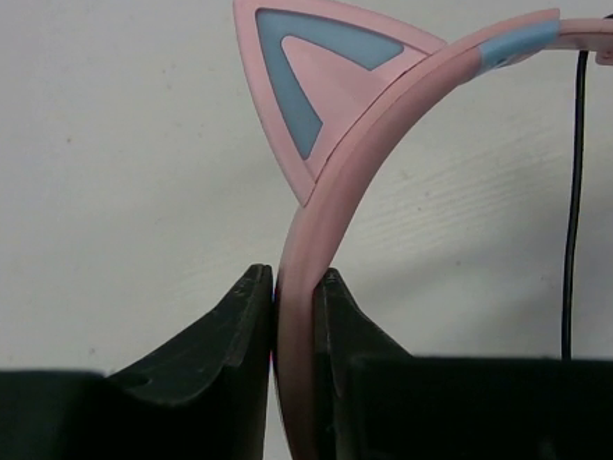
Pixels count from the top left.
Prompt: Depth estimate for pixel [259, 349], please. Answer in cm. Answer in a sentence.
Response: Measured from the camera, pixel [259, 349] is 11 cm away.

Prompt: Find the distance between pixel [328, 88] and the camera. Answer in cm. Answer in a sentence.
Response: The distance from the camera to pixel [328, 88] is 14 cm.

Prompt: Which is closer: pixel [247, 287], pixel [570, 331]? Answer in a sentence.
Response: Looking at pixel [247, 287] and pixel [570, 331], what sits nearer the lens is pixel [247, 287].

Prompt: How far into the scene is pixel [560, 319], counting from the camera, in cm? Answer in a sentence.
Response: The estimated depth of pixel [560, 319] from the camera is 32 cm.

Prompt: Need depth of pixel [471, 282] from the camera. Answer in cm. Answer in a sentence.
Response: Pixel [471, 282] lies at roughly 34 cm from the camera.

Prompt: Give an estimate of the distance between pixel [471, 282] and pixel [328, 88]. Answer in cm. Answer in a sentence.
Response: The real-world distance between pixel [471, 282] and pixel [328, 88] is approximately 23 cm.

